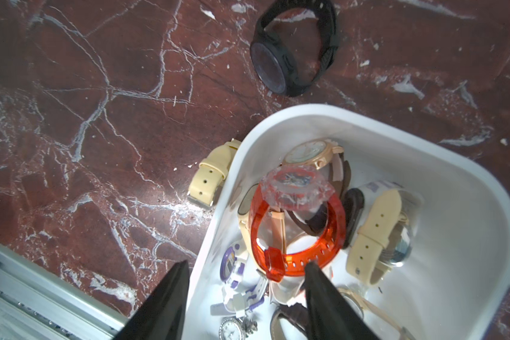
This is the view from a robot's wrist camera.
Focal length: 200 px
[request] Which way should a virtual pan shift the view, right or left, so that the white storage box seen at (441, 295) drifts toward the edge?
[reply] left
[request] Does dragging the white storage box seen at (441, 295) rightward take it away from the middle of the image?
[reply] yes
